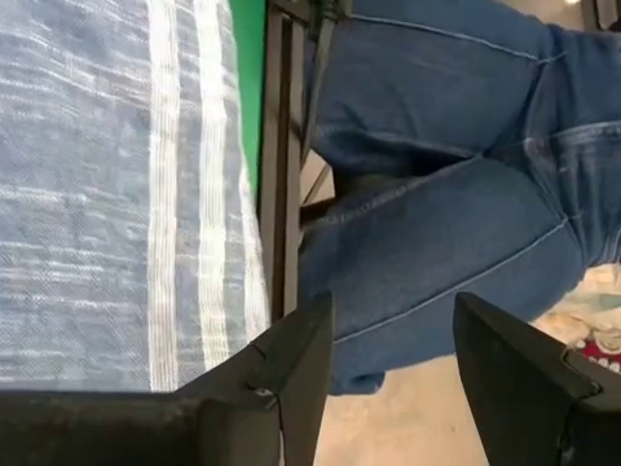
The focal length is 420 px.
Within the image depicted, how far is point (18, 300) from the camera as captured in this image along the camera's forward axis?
12.9 cm

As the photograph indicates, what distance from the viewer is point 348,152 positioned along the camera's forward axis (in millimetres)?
410

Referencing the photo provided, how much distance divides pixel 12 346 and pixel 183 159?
0.07 metres

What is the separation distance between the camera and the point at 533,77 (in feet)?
1.53

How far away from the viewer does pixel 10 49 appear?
0.418 feet

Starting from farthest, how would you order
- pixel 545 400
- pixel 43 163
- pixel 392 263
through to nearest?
pixel 392 263, pixel 43 163, pixel 545 400

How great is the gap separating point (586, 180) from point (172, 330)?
49.4cm

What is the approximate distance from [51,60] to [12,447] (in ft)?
0.41

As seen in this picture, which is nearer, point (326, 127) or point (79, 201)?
point (79, 201)

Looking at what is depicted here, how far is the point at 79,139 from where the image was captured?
137mm

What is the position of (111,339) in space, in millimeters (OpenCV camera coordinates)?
(-65, 35, 142)

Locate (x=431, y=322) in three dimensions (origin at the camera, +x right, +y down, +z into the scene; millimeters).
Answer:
(113, 84, 380)

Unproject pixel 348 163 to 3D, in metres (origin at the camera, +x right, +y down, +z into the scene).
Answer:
(0.039, -0.069, 0.417)

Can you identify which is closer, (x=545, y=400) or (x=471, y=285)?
(x=545, y=400)

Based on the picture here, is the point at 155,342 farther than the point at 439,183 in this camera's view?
No

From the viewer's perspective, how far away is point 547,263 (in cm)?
45.9

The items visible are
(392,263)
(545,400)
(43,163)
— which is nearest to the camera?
(545,400)

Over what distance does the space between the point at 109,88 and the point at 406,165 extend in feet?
1.16

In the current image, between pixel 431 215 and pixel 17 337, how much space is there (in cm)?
36.0

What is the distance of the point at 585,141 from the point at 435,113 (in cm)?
18.3

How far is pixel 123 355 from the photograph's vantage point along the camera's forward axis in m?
0.14

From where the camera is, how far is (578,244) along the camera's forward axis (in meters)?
0.49

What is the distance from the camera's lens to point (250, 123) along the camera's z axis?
18.5 centimetres
